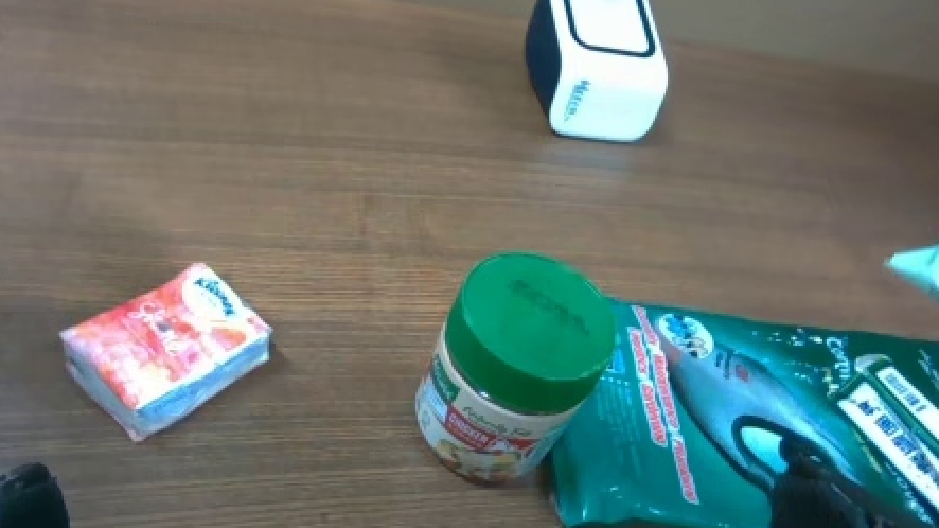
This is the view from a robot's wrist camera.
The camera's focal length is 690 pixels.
Prompt: how far from the ribbed green cap are the gripper tips right now
[cm]
Response: 18.1

